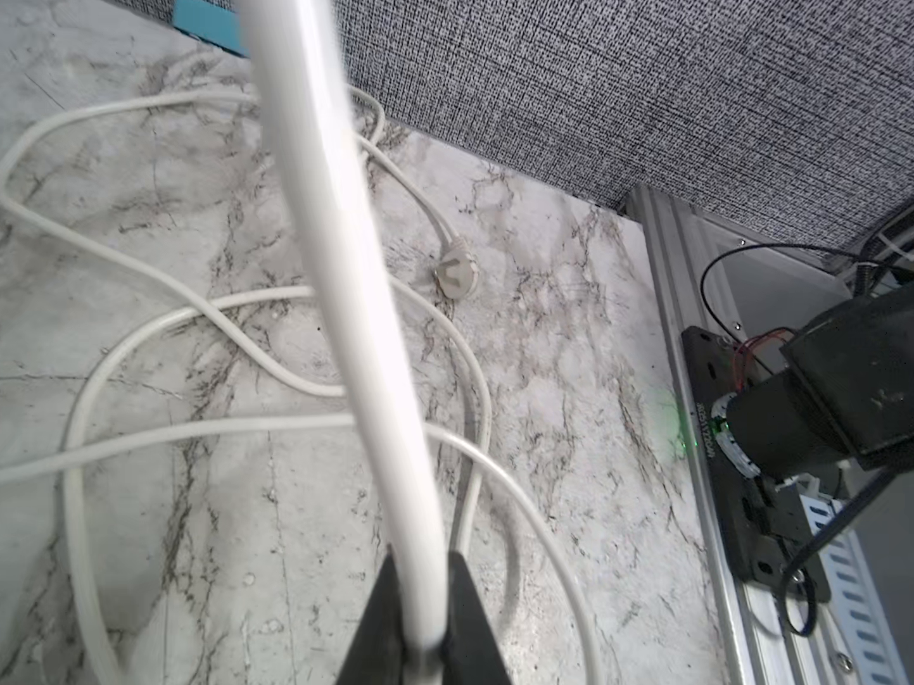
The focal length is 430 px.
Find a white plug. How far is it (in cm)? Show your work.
Pixel: (459, 264)
Opposite edges: (446, 250), (468, 294)
Apparent size = √((468 - 446)² + (294 - 250)²) = 49 px
Physical size ≈ 3.6 cm
Depth = focal length × physical size / apparent size = 430 × 3.6 / 49 = 31.6 cm
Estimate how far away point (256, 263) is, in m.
0.293
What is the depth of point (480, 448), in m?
0.257
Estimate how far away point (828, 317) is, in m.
0.244
